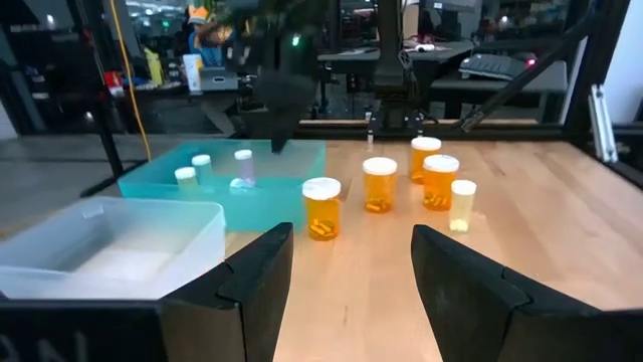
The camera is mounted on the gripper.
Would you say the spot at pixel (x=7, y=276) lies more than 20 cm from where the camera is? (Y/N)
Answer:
Y.
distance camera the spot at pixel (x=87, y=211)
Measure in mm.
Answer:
368
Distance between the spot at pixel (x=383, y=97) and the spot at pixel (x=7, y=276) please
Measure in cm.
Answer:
62.1
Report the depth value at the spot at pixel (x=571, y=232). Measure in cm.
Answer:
37.6
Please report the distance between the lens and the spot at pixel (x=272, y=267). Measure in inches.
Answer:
3.2
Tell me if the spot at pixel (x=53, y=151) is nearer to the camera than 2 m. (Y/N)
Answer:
N.
